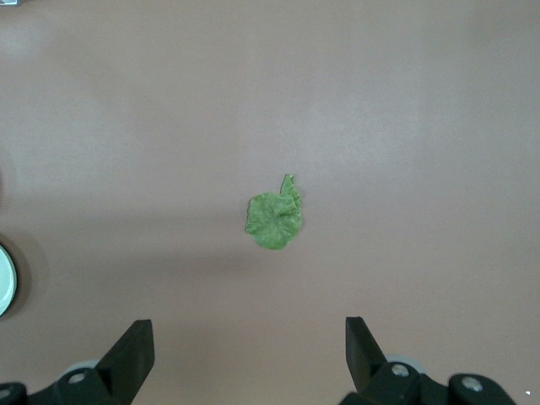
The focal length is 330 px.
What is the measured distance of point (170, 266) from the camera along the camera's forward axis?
65.1 cm

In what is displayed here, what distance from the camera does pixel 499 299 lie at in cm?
62.4

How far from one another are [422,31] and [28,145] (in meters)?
0.776

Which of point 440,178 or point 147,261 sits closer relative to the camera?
point 440,178

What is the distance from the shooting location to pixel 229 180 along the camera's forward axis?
2.053 feet

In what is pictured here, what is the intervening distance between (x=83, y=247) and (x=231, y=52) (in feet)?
1.580

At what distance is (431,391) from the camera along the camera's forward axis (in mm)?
100

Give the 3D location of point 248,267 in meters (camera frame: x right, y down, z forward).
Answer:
(-0.046, 0.126, 0.643)

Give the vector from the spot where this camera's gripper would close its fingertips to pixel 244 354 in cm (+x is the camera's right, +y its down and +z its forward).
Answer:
(-4.6, 24.8, 50.0)

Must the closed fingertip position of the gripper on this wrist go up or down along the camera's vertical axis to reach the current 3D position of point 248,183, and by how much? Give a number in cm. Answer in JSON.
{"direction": "up", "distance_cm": 9.8}

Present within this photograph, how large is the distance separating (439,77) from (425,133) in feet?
0.336

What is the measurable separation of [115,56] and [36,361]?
649mm

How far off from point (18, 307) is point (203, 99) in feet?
1.903

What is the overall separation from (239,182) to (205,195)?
0.070m

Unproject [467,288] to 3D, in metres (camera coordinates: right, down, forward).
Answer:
(0.378, 0.164, 0.625)

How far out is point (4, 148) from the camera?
0.641 metres

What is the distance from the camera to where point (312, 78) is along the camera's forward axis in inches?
23.50

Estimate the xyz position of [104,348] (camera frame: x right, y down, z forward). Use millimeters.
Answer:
(-350, 301, 675)

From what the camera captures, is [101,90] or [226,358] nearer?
[101,90]

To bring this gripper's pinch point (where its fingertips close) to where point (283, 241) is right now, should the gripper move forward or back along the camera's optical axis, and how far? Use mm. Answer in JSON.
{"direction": "forward", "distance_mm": 468}

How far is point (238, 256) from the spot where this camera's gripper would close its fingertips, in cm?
48.3

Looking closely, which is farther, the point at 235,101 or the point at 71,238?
the point at 71,238

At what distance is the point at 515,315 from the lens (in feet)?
2.052

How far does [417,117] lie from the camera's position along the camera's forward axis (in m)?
0.595

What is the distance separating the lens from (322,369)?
659mm
